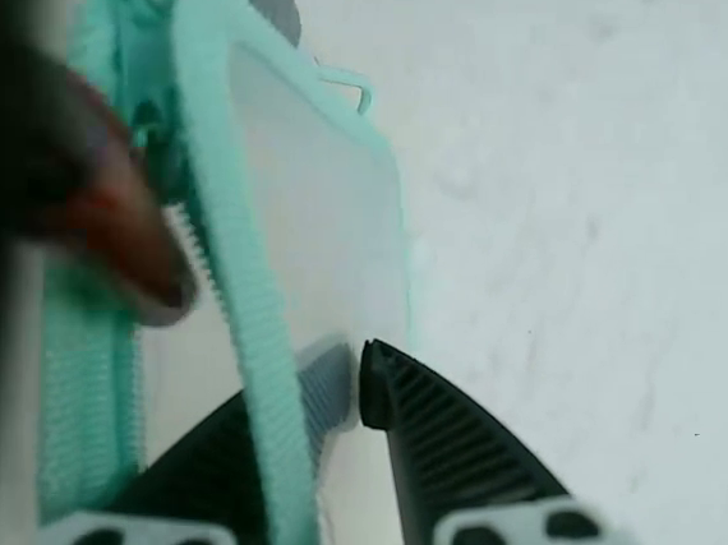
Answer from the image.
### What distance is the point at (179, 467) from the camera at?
About 93 mm.

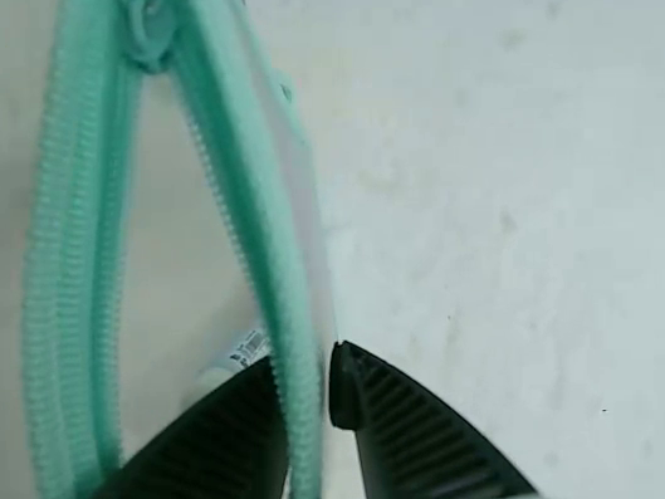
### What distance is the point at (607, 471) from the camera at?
About 289 mm.

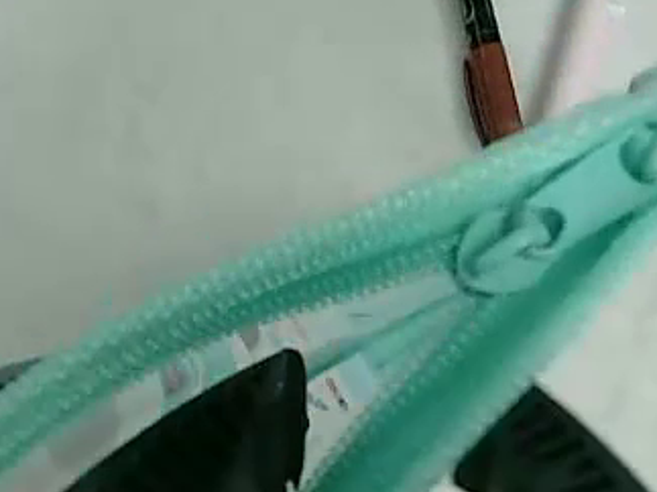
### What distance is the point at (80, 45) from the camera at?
About 318 mm.

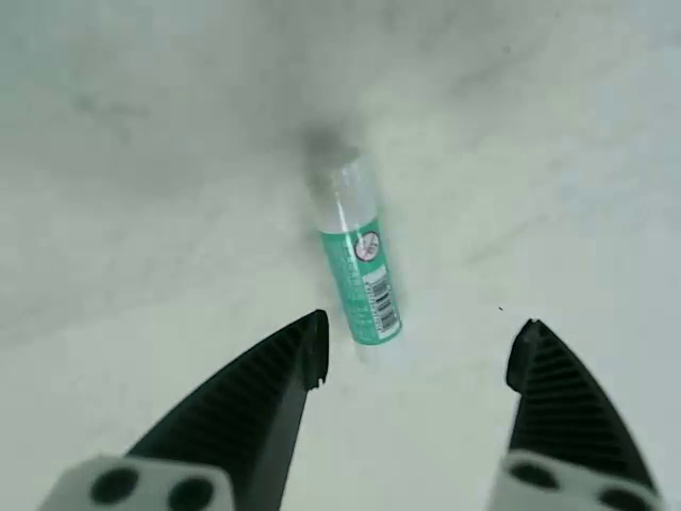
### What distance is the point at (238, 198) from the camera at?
About 186 mm.

